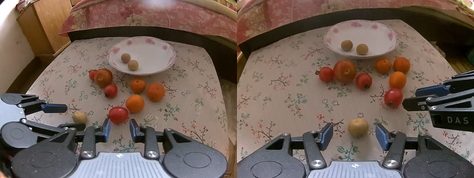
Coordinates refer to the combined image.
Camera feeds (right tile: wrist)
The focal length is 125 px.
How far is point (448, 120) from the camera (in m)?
0.08
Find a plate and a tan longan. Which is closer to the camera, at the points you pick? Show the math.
Plate: pixel (382, 34), depth ~ 31.1 cm
Tan longan: pixel (357, 127), depth ~ 16.4 cm
Compare the depths: 16.4 < 31.1
Answer: tan longan
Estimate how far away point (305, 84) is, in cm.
23.3
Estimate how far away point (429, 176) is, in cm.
4.1
